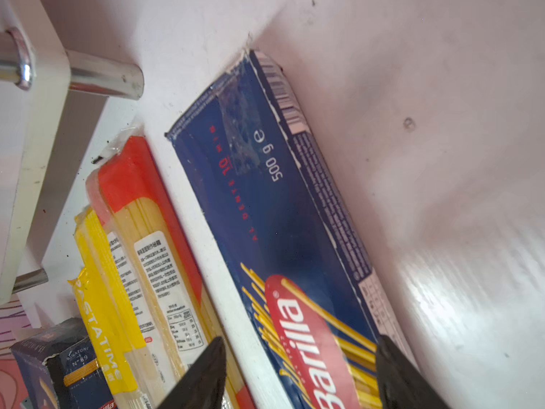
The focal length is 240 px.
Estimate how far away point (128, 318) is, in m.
0.243
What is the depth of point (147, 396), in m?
0.256
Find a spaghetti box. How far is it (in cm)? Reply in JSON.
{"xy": [321, 313], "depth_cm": 11.1}
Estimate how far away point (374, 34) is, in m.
0.108
